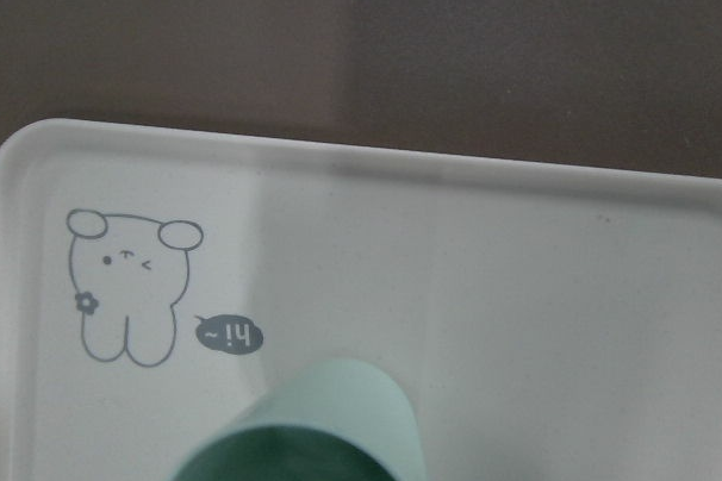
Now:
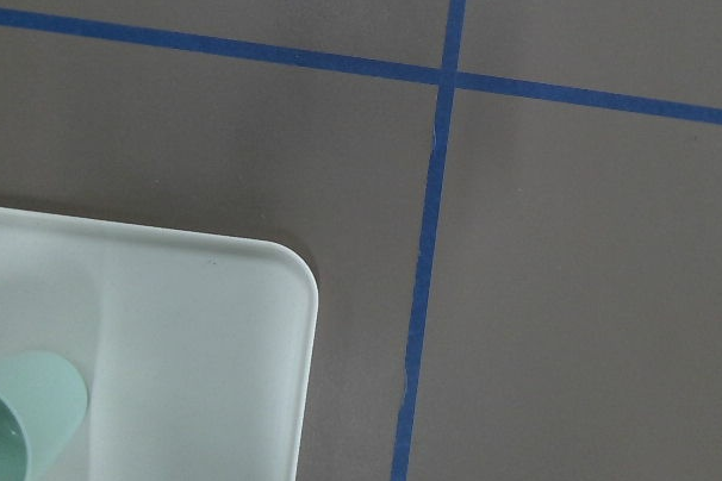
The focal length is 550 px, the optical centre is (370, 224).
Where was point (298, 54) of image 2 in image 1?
out of view
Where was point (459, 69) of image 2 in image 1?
out of view
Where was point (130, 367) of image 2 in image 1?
[472, 382]
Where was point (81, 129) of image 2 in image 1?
[390, 16]
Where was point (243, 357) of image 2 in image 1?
[654, 372]
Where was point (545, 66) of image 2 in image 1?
out of view
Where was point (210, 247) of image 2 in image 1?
[600, 193]
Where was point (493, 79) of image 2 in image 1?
out of view
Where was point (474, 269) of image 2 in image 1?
out of view
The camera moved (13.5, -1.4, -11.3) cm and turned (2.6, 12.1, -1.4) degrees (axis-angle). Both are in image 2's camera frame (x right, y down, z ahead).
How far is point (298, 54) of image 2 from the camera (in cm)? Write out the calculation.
In image 1: out of view, so can't triangulate
Depth ≈ 32.9 cm
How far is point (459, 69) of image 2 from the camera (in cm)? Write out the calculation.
In image 1: out of view, so can't triangulate
Depth ≈ 33.7 cm
